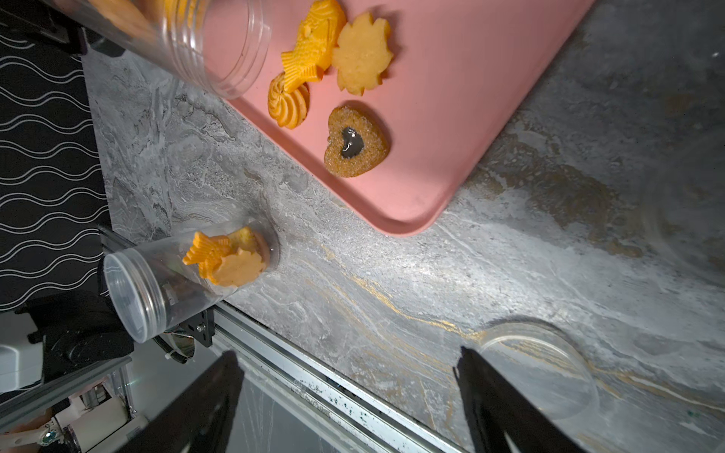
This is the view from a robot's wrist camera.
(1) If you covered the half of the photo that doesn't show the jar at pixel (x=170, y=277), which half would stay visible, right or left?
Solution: Left
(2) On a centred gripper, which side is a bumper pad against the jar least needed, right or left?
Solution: Right
